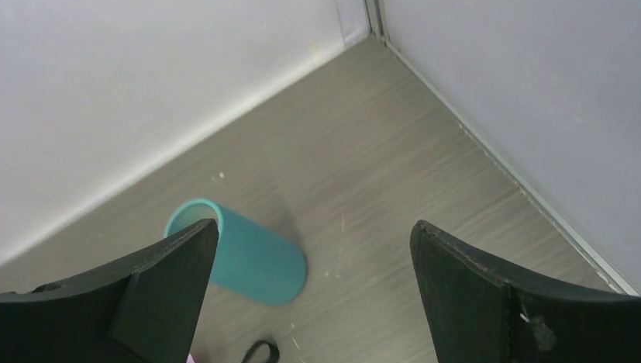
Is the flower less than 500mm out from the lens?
no flower visible
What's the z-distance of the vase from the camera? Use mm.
about 371mm
